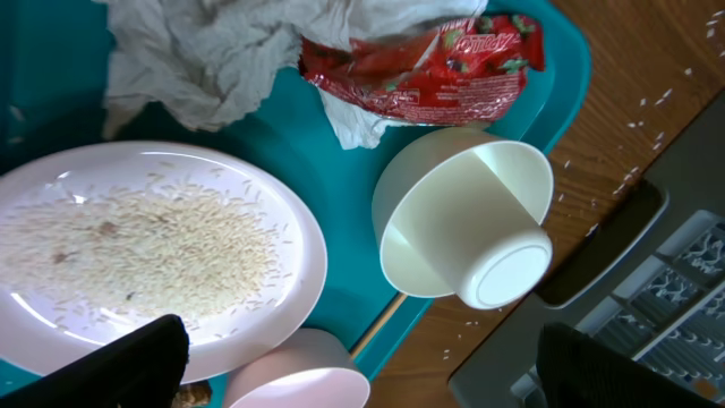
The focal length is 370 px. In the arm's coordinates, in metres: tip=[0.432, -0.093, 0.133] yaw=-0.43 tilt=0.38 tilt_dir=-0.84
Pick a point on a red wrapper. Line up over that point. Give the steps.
Red wrapper: at (442, 78)
Going straight down, the gripper lands at: (275, 131)
Offset right in the image ≈ 0.086 m
Offset up in the image ≈ 0.028 m
Image right, in the arm's axes = (cos(yaw), sin(yaw)) = (cos(-0.43), sin(-0.43)) = (0.909, -0.417)
Image up, in the arm's axes = (-sin(yaw), cos(yaw)) = (0.417, 0.909)
Move = offset right × image right + offset up × image up = 0.086 × (0.909, -0.417) + 0.028 × (0.417, 0.909) = (0.090, -0.010) m
Target = tip + move = (0.432, -0.093) + (0.090, -0.010) = (0.522, -0.103) m
Distance to move = √(0.090² + (-0.010)²) = 0.091 m
Lined up before moving (within 0.02 m)? 0.091 ≥ 0.02, so no
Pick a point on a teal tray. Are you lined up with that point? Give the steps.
Teal tray: at (57, 41)
Going straight down, the gripper lands at: (275, 131)
Offset right in the image ≈ -0.083 m
Offset up in the image ≈ 0.051 m
Image right, in the arm's axes = (cos(yaw), sin(yaw)) = (cos(-0.43), sin(-0.43)) = (0.909, -0.417)
Image up, in the arm's axes = (-sin(yaw), cos(yaw)) = (0.417, 0.909)
Move = offset right × image right + offset up × image up = -0.083 × (0.909, -0.417) + 0.051 × (0.417, 0.909) = (-0.054, 0.081) m
Target = tip + move = (0.432, -0.093) + (-0.054, 0.081) = (0.378, -0.012) m
Distance to move = √((-0.054)² + 0.081²) = 0.097 m
Lined up (within 0.02 m)? 0.097 ≥ 0.02, so no
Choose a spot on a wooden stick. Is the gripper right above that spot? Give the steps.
Wooden stick: at (393, 305)
Going straight down, the gripper lands at: (275, 131)
Offset right in the image ≈ 0.081 m
Offset up in the image ≈ -0.172 m
Image right, in the arm's axes = (cos(yaw), sin(yaw)) = (cos(-0.43), sin(-0.43)) = (0.909, -0.417)
Image up, in the arm's axes = (-sin(yaw), cos(yaw)) = (0.417, 0.909)
Move = offset right × image right + offset up × image up = 0.081 × (0.909, -0.417) + (-0.172) × (0.417, 0.909) = (0.002, -0.190) m
Target = tip + move = (0.432, -0.093) + (0.002, -0.190) = (0.434, -0.283) m
Distance to move = √(0.002² + (-0.190)²) = 0.190 m
Lined up (within 0.02 m)? 0.190 ≥ 0.02, so no
